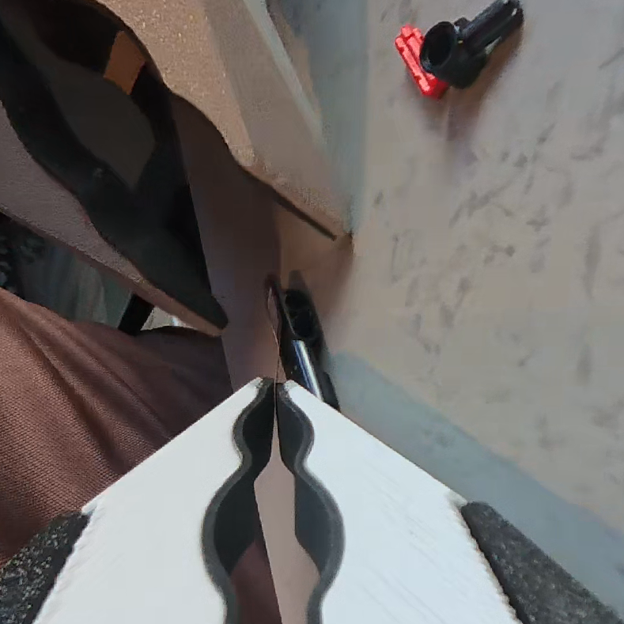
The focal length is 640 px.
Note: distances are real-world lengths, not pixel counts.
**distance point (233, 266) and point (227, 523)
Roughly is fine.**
12 centimetres

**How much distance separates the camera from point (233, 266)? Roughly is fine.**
20 centimetres

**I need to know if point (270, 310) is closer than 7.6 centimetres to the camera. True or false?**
false

